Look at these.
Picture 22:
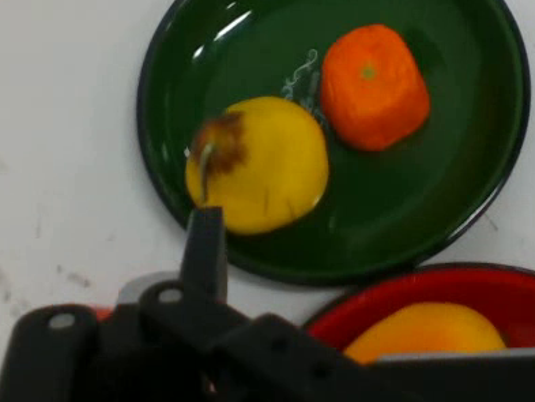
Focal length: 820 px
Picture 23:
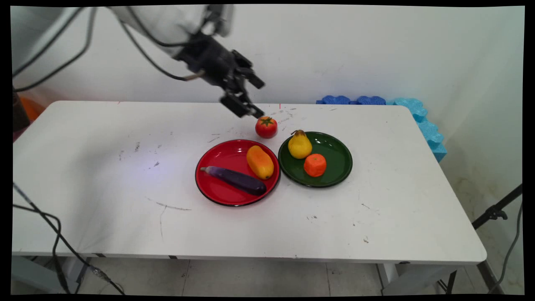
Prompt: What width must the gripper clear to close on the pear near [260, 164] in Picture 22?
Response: 7.8 cm

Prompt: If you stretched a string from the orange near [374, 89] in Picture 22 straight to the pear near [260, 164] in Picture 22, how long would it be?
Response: 7.7 cm

